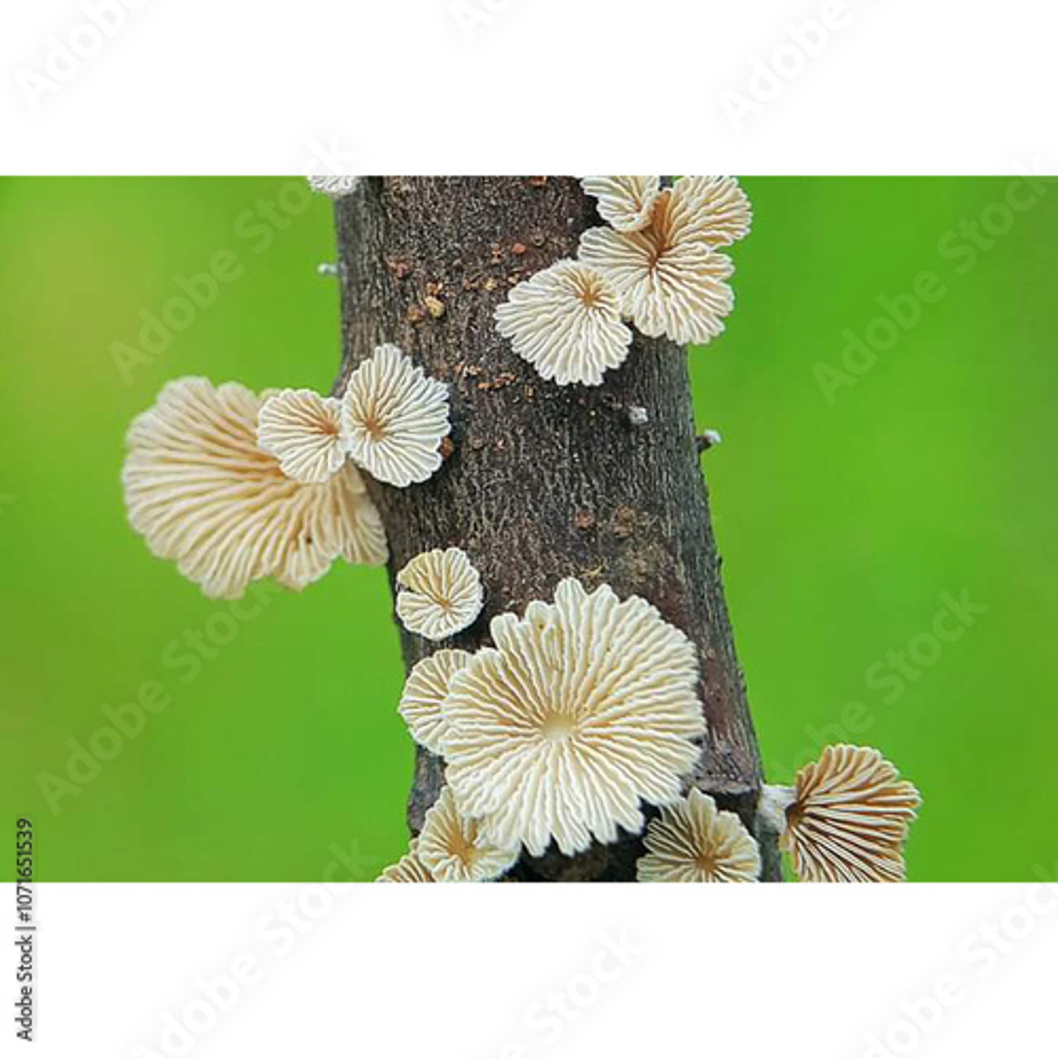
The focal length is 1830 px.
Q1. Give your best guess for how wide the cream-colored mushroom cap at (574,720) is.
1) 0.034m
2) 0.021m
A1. 2)

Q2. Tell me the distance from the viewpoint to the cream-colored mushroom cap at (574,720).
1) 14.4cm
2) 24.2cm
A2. 1)

